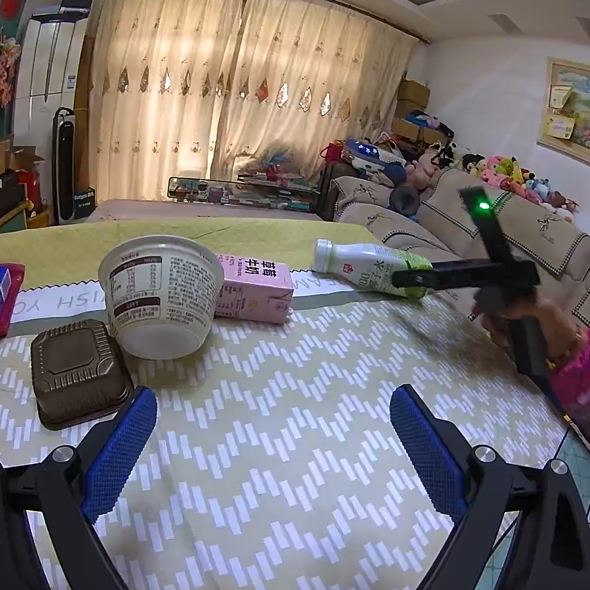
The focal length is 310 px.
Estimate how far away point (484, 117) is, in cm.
161.9
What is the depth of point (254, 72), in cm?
208.9
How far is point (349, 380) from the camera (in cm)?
23.3
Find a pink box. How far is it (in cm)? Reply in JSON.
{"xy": [257, 289], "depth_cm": 25.6}
